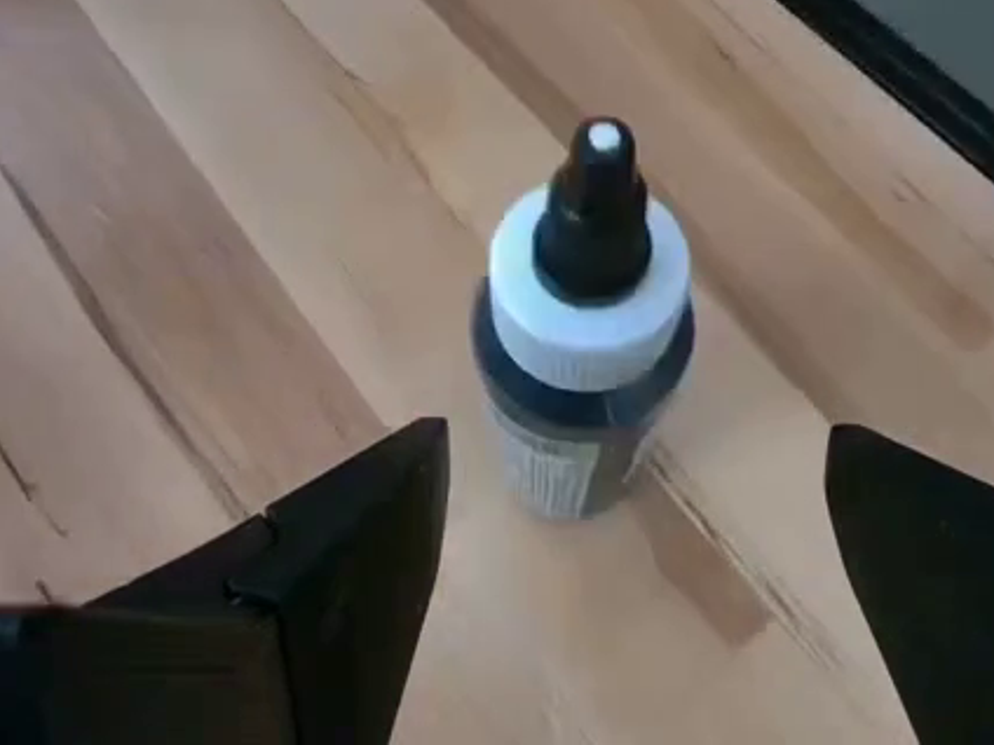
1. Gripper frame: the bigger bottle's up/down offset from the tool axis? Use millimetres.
23 up
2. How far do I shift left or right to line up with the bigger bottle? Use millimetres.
10 to the left
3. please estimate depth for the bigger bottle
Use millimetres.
96
